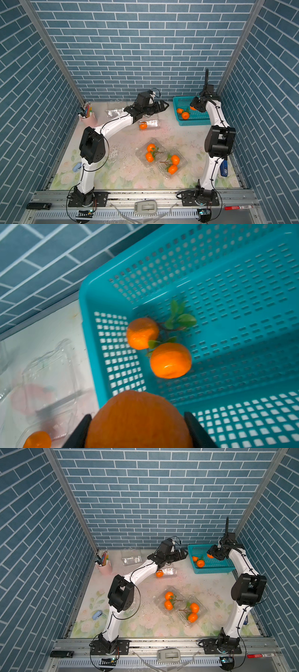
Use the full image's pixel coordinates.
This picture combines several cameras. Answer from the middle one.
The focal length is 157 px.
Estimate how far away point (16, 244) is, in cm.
26.5
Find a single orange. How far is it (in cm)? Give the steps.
Position in the image: (138, 427)
Edge pixels: (89, 427), (187, 427)
Size in the image = 187 - 89 = 98 px
Real size ≈ 4.5 cm
Distance = focal length × real size / size in the image = 157 × 4.5 / 98 = 7.2 cm
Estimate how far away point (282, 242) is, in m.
0.240
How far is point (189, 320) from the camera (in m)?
0.278
